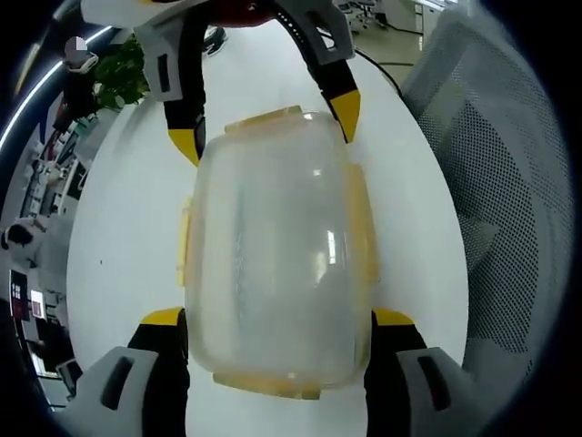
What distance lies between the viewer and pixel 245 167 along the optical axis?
0.16 metres

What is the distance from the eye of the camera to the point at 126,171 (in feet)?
1.18

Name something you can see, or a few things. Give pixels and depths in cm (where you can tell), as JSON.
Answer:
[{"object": "green leafy plant", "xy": [117, 77]}, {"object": "clear plastic food container", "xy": [278, 263]}, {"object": "white table", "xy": [127, 228], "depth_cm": 27.5}]

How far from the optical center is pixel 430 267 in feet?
0.42

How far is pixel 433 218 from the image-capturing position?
0.14 metres

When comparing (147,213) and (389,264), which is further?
(147,213)

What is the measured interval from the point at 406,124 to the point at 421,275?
165mm

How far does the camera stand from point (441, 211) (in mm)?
136

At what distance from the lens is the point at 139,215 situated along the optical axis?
269 millimetres

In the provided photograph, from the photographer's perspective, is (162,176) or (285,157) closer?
(285,157)

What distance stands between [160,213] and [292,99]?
0.26 meters

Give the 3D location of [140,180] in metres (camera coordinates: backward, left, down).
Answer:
(-0.306, 0.301, -0.083)

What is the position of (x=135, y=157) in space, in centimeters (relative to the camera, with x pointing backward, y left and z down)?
(-35.8, 38.4, -16.0)

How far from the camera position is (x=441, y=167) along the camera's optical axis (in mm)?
154

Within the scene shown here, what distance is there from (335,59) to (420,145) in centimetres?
14.3

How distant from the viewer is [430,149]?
0.508 feet

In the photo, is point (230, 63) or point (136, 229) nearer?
point (136, 229)

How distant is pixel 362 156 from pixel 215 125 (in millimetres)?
231
